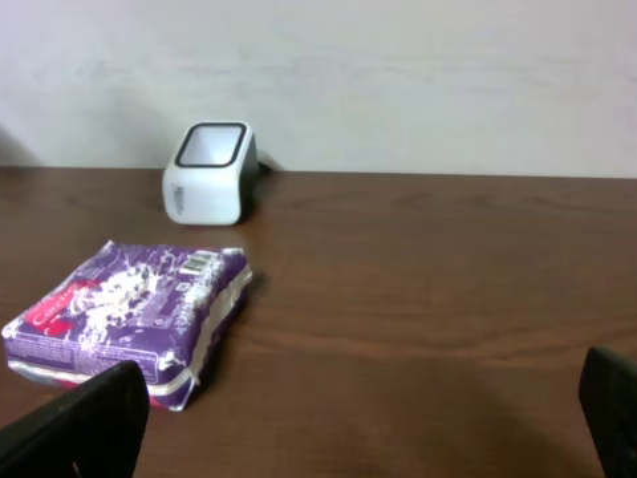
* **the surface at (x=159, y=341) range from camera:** 27.2cm
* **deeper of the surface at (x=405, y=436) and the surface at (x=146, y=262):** the surface at (x=146, y=262)
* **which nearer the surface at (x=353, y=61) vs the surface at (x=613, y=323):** the surface at (x=613, y=323)
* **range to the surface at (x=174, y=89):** 59.3cm
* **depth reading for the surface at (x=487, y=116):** 53.4cm
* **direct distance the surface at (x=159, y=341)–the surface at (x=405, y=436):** 16.1cm
